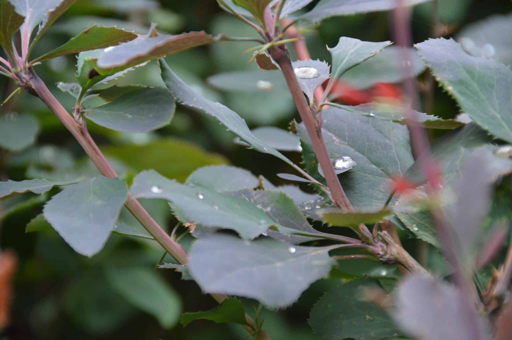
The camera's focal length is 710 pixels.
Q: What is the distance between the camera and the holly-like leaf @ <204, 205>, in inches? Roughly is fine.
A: Around 7 inches.
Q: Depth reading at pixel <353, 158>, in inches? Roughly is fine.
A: Around 9 inches.
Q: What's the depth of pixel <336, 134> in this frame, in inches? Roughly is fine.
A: Around 9 inches.
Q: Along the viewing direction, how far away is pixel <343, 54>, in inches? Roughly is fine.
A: Around 9 inches.
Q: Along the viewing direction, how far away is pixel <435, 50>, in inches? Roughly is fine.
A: Around 8 inches.
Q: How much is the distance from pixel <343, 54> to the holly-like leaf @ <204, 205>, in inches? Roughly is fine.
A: Around 3 inches.
